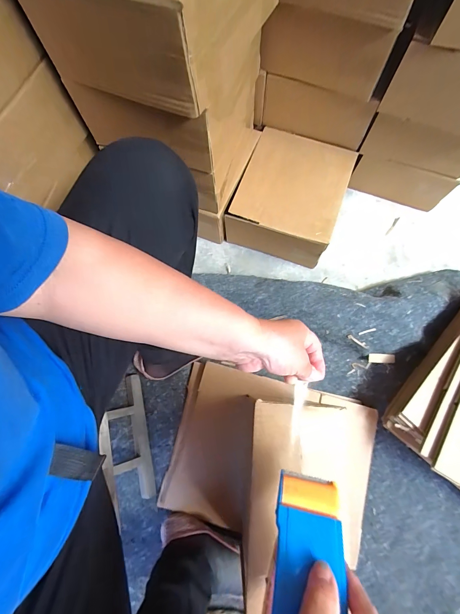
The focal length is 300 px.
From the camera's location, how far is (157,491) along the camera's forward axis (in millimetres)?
602

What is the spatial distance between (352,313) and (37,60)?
0.669 metres

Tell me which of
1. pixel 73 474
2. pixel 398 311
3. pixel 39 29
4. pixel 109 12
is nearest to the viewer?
pixel 73 474

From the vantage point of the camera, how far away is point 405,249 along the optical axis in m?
0.751

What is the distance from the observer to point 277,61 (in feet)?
1.857

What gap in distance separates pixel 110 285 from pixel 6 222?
8.3 cm

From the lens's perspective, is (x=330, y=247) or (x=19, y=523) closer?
(x=19, y=523)

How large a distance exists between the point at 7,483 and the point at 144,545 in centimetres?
50.9

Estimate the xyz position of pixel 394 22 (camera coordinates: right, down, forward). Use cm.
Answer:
(24.5, -42.5, 44.3)

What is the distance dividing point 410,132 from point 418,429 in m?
0.578

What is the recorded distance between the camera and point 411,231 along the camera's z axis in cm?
76.9

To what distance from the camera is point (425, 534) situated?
582mm

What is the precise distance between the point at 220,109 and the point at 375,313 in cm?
47.8

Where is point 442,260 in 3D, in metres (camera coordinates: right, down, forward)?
(0.539, -0.117, 0.753)

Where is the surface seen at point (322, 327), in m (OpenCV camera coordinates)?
(0.198, 0.043, 0.631)

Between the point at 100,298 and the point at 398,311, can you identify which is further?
the point at 398,311

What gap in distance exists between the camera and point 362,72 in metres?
0.523

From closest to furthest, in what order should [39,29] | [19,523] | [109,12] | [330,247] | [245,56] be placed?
[19,523] → [109,12] → [39,29] → [245,56] → [330,247]

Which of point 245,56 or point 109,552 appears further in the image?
point 245,56

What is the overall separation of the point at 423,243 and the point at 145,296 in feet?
2.540

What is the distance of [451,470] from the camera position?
49.9cm

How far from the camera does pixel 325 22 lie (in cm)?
47.6

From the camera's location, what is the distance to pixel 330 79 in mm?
548
